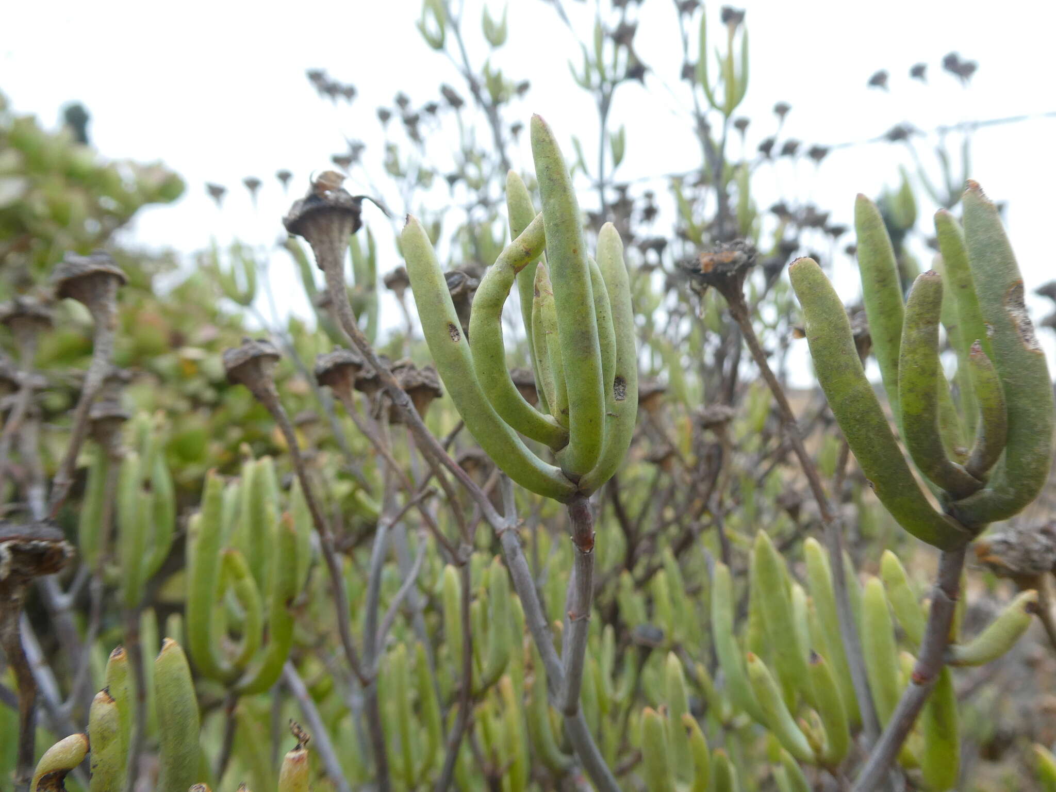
From where the camera sits, does the green finger-like leaf at (x=569, y=302) lie nearer than the brown dried capsule at (x=326, y=217)? Return a boolean. Answer: True
how far between the thin twig at (x=578, y=602) and the green finger-like leaf at (x=569, y=302)
Use a full sentence. Answer: A straight line from the thin twig at (x=578, y=602) to the green finger-like leaf at (x=569, y=302) would be 4.5cm long.
Judging from the image, how far is pixel (x=1011, y=466) from the brown dried capsule at (x=326, y=217)? Use a full sentence. Answer: Pixel (x=1011, y=466) and the brown dried capsule at (x=326, y=217) are 10.8cm apart.
Is the thin twig at (x=578, y=602) more distant from the camera than 23cm? Return a boolean. Answer: False
What's the range from the camera to pixel (x=1024, y=404)? Use a full sentence. Answer: In this image, the depth of pixel (x=1024, y=404) is roughly 9.9cm.
